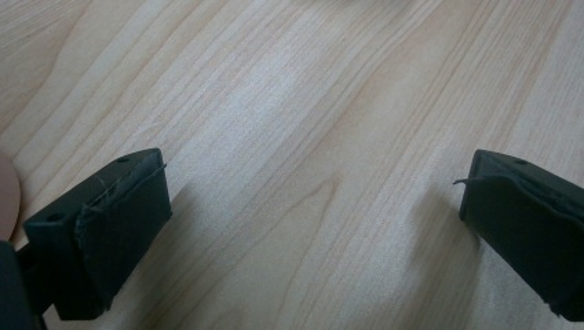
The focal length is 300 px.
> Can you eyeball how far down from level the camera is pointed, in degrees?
68°.
